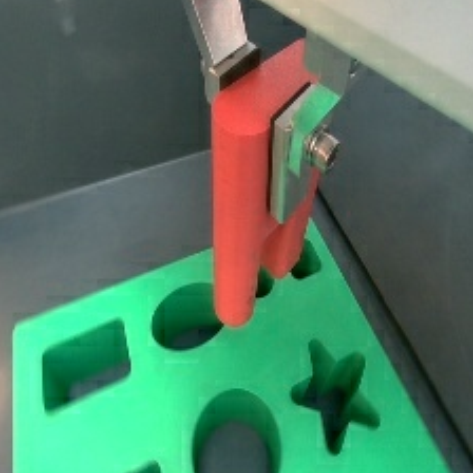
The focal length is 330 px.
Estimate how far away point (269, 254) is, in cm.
18.5
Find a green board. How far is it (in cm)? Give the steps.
Location: (309, 338)
Endpoints: (15, 370), (393, 370)
Size in the image = 393 - 15 = 378 px
Actual size ~ 24.7 cm
Distance = focal length * actual size / size in the image = 330 * 24.7 / 378 = 21.6 cm
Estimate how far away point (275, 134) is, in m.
0.112
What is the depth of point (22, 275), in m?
0.298
